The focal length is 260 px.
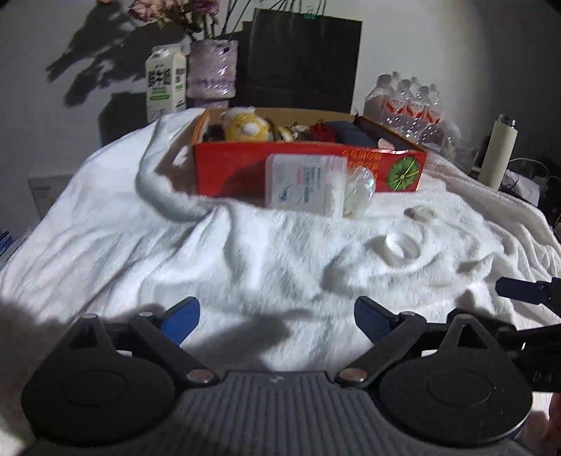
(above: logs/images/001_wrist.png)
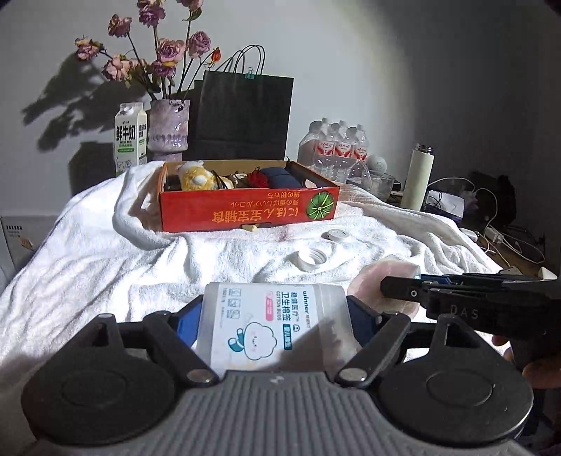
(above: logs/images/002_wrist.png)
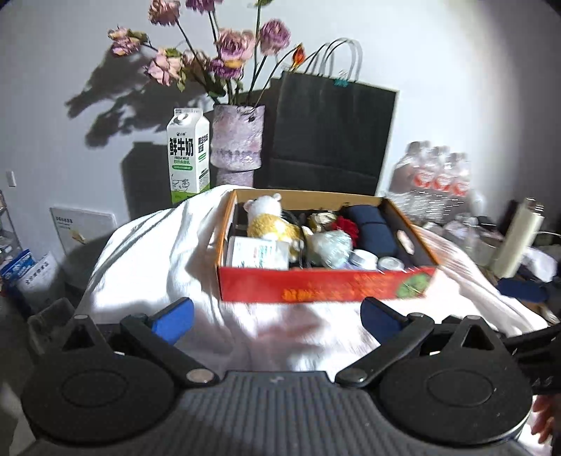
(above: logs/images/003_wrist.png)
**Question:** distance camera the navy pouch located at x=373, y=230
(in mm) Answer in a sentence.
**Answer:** Measured from the camera, the navy pouch located at x=373, y=230 is 437 mm away.

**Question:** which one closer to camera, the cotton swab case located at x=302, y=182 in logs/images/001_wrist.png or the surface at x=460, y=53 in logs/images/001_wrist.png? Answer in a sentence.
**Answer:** Checking the cotton swab case located at x=302, y=182 in logs/images/001_wrist.png against the surface at x=460, y=53 in logs/images/001_wrist.png, the one with less depth is the cotton swab case located at x=302, y=182 in logs/images/001_wrist.png.

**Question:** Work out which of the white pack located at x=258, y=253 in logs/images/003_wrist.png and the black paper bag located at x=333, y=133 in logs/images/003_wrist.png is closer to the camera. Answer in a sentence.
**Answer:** For the white pack located at x=258, y=253 in logs/images/003_wrist.png versus the black paper bag located at x=333, y=133 in logs/images/003_wrist.png, closer to the camera is the white pack.

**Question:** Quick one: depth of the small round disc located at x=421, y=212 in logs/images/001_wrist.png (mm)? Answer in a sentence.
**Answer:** From the lens, the small round disc located at x=421, y=212 in logs/images/001_wrist.png is about 310 mm away.

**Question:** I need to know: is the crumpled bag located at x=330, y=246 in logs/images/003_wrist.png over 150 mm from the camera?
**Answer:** Yes.

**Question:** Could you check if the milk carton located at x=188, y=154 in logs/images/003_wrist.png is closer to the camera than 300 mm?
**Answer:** No.

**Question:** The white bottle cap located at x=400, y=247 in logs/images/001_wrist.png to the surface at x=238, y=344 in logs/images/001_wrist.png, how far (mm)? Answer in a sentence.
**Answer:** As the crow flies, the white bottle cap located at x=400, y=247 in logs/images/001_wrist.png to the surface at x=238, y=344 in logs/images/001_wrist.png is 187 mm.

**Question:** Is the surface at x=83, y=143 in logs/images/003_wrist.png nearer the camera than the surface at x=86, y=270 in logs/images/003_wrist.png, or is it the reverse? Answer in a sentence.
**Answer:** Of the surface at x=83, y=143 in logs/images/003_wrist.png and the surface at x=86, y=270 in logs/images/003_wrist.png, nearest the camera position is the surface at x=83, y=143 in logs/images/003_wrist.png.

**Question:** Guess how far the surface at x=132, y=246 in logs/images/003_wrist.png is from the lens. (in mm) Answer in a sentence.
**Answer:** The estimated depth of the surface at x=132, y=246 in logs/images/003_wrist.png from the camera is 347 mm.

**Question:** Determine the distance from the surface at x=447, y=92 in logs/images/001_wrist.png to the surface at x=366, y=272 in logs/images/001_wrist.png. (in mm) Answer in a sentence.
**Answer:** As the crow flies, the surface at x=447, y=92 in logs/images/001_wrist.png to the surface at x=366, y=272 in logs/images/001_wrist.png is 713 mm.

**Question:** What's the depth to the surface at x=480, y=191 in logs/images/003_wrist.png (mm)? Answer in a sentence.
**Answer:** The z-distance from the camera to the surface at x=480, y=191 in logs/images/003_wrist.png is 610 mm.

